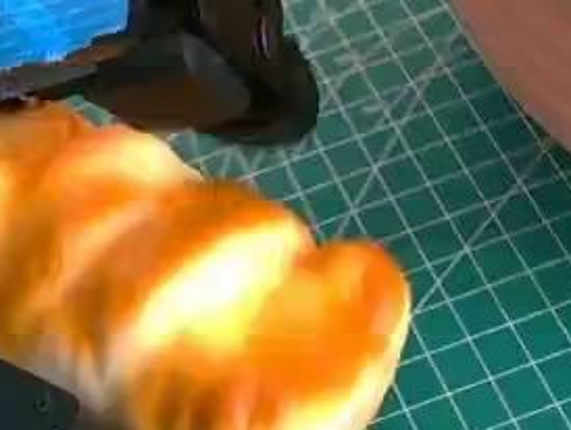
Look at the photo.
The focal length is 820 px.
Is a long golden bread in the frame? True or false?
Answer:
true
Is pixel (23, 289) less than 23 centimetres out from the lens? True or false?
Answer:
true
